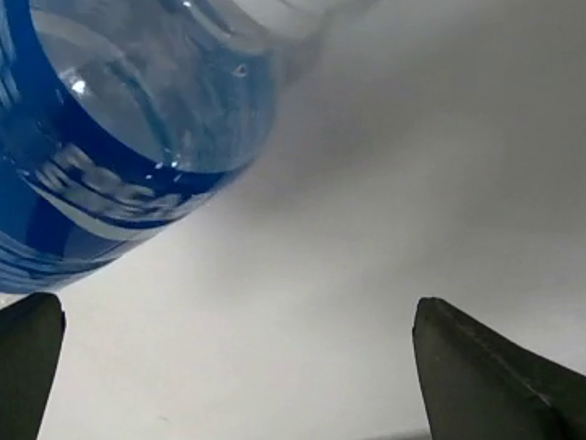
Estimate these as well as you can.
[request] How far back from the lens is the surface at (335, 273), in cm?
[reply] 20.6 cm
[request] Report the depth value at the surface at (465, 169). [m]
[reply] 0.164 m
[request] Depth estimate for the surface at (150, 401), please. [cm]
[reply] 31.0 cm
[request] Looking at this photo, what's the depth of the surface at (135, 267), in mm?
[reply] 230 mm
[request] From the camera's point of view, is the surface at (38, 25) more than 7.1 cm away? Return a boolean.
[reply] true
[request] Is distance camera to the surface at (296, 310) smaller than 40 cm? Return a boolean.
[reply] true
